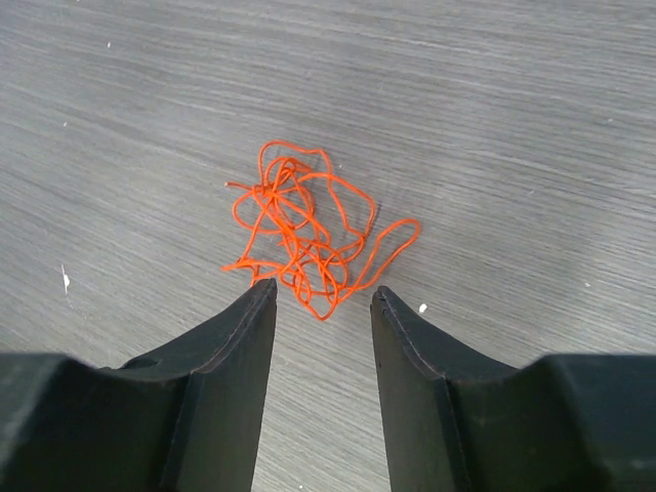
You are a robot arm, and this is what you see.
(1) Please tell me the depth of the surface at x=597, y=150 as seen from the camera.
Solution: The surface at x=597, y=150 has a depth from the camera of 0.196 meters.
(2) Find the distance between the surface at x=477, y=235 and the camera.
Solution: From the lens, the surface at x=477, y=235 is about 0.214 meters away.
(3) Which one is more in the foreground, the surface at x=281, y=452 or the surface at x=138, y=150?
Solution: Between the surface at x=281, y=452 and the surface at x=138, y=150, the one closer to the camera is the surface at x=281, y=452.
